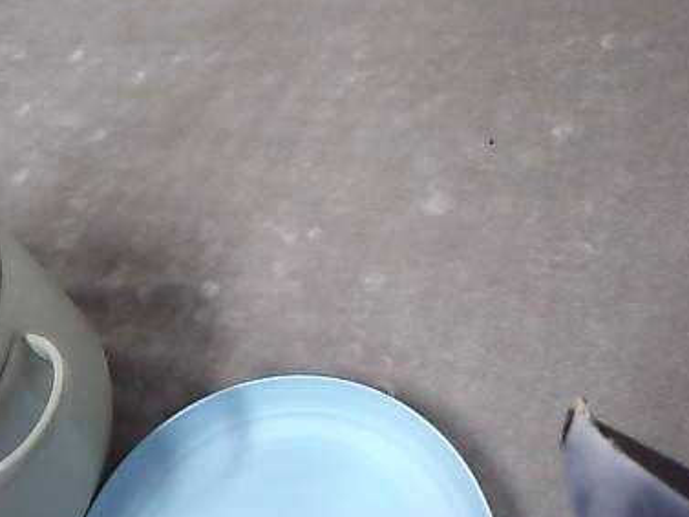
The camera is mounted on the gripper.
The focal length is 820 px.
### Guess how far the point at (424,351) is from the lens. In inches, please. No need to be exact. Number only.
17

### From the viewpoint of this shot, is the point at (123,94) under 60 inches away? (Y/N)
Y.

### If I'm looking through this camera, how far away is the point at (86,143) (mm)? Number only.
611

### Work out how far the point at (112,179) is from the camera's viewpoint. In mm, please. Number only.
578

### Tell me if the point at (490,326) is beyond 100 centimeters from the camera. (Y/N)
N.

